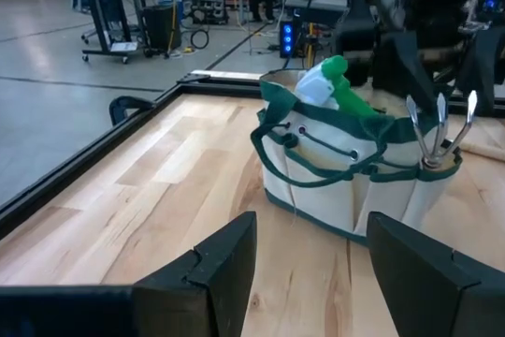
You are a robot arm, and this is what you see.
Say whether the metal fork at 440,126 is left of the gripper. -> no
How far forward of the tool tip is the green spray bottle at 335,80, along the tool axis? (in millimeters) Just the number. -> 146
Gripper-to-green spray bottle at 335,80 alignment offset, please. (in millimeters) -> 27 to the right / 42 up
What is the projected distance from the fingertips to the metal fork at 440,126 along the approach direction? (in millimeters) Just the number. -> 135
